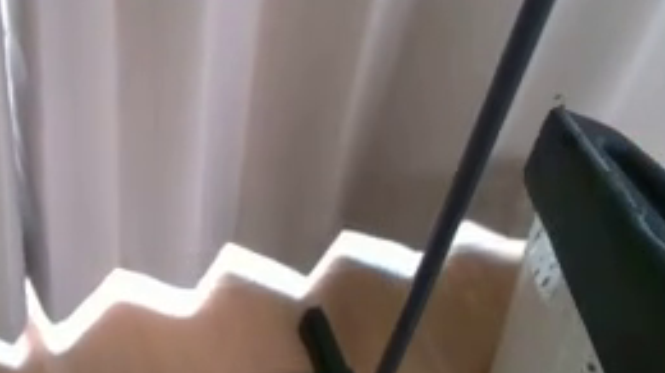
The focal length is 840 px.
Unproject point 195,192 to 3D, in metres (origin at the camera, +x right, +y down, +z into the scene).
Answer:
(-0.180, 0.008, 1.084)

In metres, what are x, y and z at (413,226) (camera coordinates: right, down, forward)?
(0.119, 0.062, 1.354)

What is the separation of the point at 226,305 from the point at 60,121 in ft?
1.565

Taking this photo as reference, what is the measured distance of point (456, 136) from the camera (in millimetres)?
1223

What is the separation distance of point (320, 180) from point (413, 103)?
16.5cm

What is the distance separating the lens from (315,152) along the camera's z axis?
1131 millimetres

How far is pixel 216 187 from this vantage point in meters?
1.126

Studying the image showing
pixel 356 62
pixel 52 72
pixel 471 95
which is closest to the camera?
pixel 52 72

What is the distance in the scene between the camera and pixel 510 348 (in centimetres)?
114.8

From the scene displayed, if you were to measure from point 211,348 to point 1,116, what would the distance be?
514 millimetres

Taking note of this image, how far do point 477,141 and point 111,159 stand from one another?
470 millimetres

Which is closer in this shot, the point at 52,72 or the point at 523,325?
the point at 52,72

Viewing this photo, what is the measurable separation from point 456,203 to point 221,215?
0.456 meters

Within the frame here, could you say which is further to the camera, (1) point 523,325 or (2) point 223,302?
(2) point 223,302

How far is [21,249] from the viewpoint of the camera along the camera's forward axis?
40.08 inches

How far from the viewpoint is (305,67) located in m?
1.042

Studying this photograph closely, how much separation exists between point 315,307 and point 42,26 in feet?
2.110

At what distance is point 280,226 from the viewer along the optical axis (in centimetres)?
124.7

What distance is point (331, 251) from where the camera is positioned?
138.4cm

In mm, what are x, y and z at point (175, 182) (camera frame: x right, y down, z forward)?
(-204, -5, 1069)

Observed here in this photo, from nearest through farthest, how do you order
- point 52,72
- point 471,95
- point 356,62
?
1. point 52,72
2. point 356,62
3. point 471,95

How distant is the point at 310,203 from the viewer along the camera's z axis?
3.929 feet

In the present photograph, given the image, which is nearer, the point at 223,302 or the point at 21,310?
the point at 21,310
